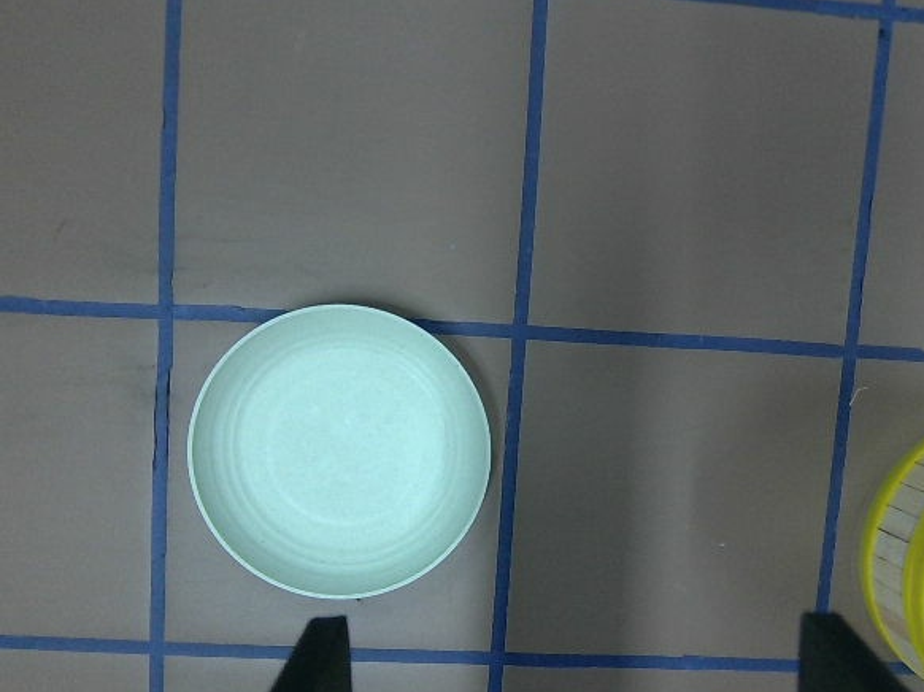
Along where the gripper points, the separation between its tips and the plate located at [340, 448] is 35.2 centimetres.
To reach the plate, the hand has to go left.
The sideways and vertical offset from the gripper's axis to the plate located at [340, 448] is 13.3 centimetres left and 3.6 centimetres down.
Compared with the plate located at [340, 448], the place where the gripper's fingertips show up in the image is lower.
